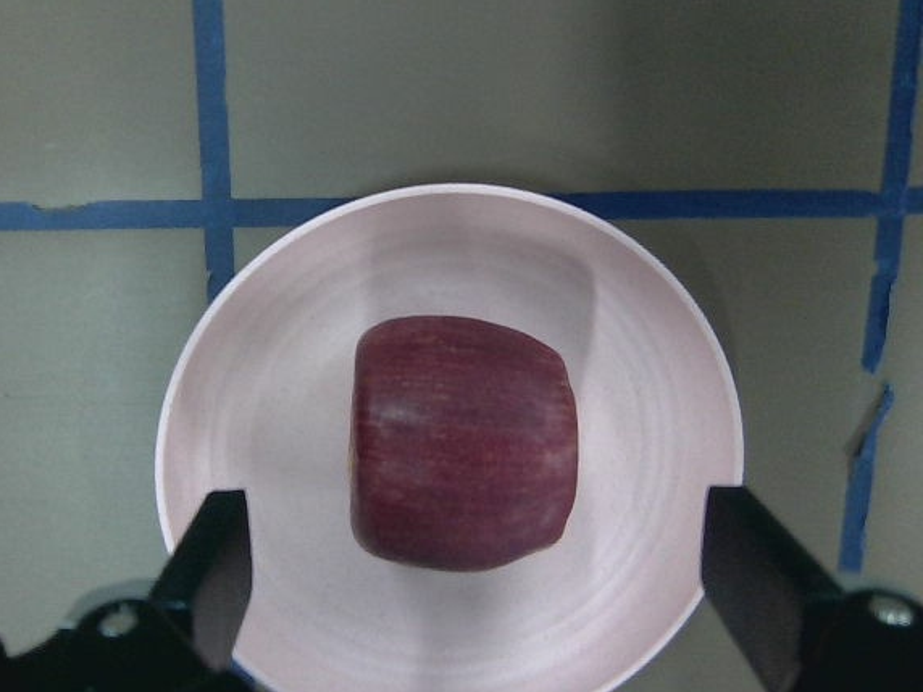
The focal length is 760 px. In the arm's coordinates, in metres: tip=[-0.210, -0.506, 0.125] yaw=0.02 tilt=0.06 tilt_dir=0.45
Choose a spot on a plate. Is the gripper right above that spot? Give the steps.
Plate: at (279, 363)
Going straight down, the gripper lands at: (459, 453)
Error right in the image: about -0.056 m
Error up in the image: about 0.009 m
Image right, in the arm's axes = (cos(yaw), sin(yaw)) = (cos(0.02), sin(0.02)) = (1.000, 0.020)
Image up, in the arm's axes = (-sin(yaw), cos(yaw)) = (-0.020, 1.000)
Move = error right * image right + error up * image up = -0.056 * (1.000, 0.020) + 0.009 * (-0.020, 1.000) = (-0.056, 0.008) m
Goal = tip + move = (-0.210, -0.506) + (-0.056, 0.008) = (-0.266, -0.498) m
Length of the move = sqrt((-0.056)^2 + 0.008^2) = 0.057 m
Lined up (within 0.02 m)? 0.057 >= 0.02, so no
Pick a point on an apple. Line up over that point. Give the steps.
Apple: at (463, 436)
Going straight down, the gripper lands at: (459, 453)
Error right in the image: about 0.001 m
Error up in the image: about 0.004 m
Image right, in the arm's axes = (cos(yaw), sin(yaw)) = (cos(0.02), sin(0.02)) = (1.000, 0.020)
Image up, in the arm's axes = (-sin(yaw), cos(yaw)) = (-0.020, 1.000)
Move = error right * image right + error up * image up = 0.001 * (1.000, 0.020) + 0.004 * (-0.020, 1.000) = (0.001, 0.004) m
Goal = tip + move = (-0.210, -0.506) + (0.001, 0.004) = (-0.209, -0.502) m
Length of the move = sqrt(0.001^2 + 0.004^2) = 0.004 m
Lined up before the move (within 0.02 m)? 0.004 < 0.02, so yes
